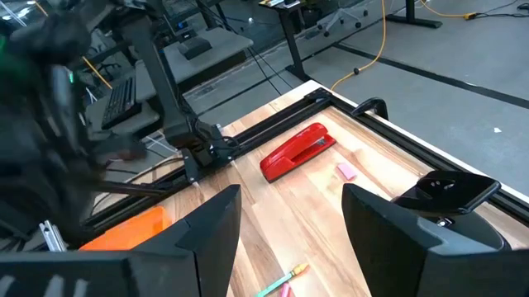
Prompt: To line the gripper up with the pink eraser at (345, 172) along the image's horizontal axis, should it move left or right?
A) right
B) left
Response: A

Prompt: To end up at the black tape dispenser at (450, 191), does the pink eraser at (345, 172) have to move farther from the camera or closer to it?
A) closer
B) farther
Response: A

Prompt: To get to the black tape dispenser at (450, 191) in this view, which way must the pink eraser at (345, 172) slide, left or right?
A) right
B) left
Response: A

